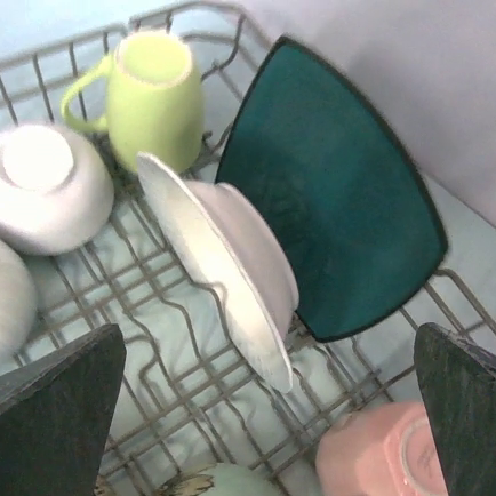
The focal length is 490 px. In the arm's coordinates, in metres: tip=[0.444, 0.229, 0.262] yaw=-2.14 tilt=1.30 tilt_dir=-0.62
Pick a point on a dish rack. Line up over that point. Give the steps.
Dish rack: pixel (209, 422)
Going straight down, the gripper lands at: (208, 428)
Gap right in the picture: about 0.000 m
Gap up in the picture: about 0.005 m
Picture right, in the arm's axes = (cos(yaw), sin(yaw)) = (cos(-2.14), sin(-2.14)) = (-0.539, -0.842)
Picture up, in the arm's axes = (-sin(yaw), cos(yaw)) = (0.842, -0.539)
Move = gap right * picture right + gap up * picture up = 0.000 * (-0.539, -0.842) + 0.005 * (0.842, -0.539) = (0.004, -0.003) m
New position = tip + move = (0.444, 0.229) + (0.004, -0.003) = (0.448, 0.226) m
Length of the move = sqrt(0.004^2 + (-0.003)^2) = 0.005 m
Lined up already (within 0.02 m)? 0.005 < 0.02, so yes
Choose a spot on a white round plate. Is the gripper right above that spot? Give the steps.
White round plate: pixel (192, 231)
Going straight down, the gripper lands at: (208, 428)
Gap right in the picture: about -0.023 m
Gap up in the picture: about 0.134 m
Picture right, in the arm's axes = (cos(yaw), sin(yaw)) = (cos(-2.14), sin(-2.14)) = (-0.539, -0.842)
Picture up, in the arm's axes = (-sin(yaw), cos(yaw)) = (0.842, -0.539)
Move = gap right * picture right + gap up * picture up = -0.023 * (-0.539, -0.842) + 0.134 * (0.842, -0.539) = (0.125, -0.053) m
New position = tip + move = (0.444, 0.229) + (0.125, -0.053) = (0.569, 0.176) m
Length of the move = sqrt(0.125^2 + (-0.053)^2) = 0.136 m
Lined up (within 0.02 m)? 0.136 >= 0.02, so no
